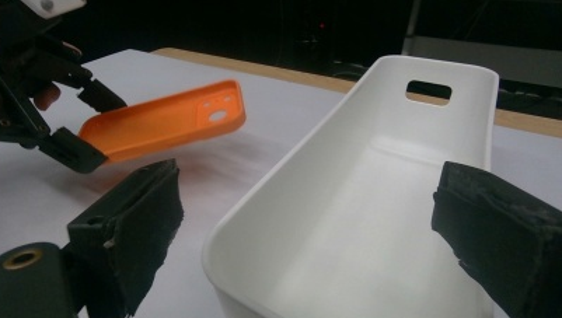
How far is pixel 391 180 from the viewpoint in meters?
0.290

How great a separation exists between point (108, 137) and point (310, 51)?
1754mm

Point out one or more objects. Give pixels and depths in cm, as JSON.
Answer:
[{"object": "case", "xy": [168, 121], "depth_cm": 27.8}]

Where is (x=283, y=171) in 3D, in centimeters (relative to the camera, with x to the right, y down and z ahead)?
(0.1, 0.7, 16.5)

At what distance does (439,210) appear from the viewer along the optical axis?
3.63 inches

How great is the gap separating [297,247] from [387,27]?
6.751ft

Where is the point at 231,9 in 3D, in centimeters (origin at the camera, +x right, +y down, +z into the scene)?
(-24.0, -73.4, 148.0)

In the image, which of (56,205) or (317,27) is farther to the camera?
(317,27)

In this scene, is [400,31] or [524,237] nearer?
[524,237]

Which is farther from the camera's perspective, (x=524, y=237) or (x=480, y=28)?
(x=480, y=28)

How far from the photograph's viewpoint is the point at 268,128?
1.228 ft

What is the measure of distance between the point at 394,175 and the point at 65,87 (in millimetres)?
516

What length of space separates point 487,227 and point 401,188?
216 millimetres

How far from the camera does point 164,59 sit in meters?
0.586

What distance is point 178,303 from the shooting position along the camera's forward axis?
197 mm

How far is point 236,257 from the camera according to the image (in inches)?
5.64

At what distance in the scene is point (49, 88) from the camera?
10.28 inches

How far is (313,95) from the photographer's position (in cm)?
44.7
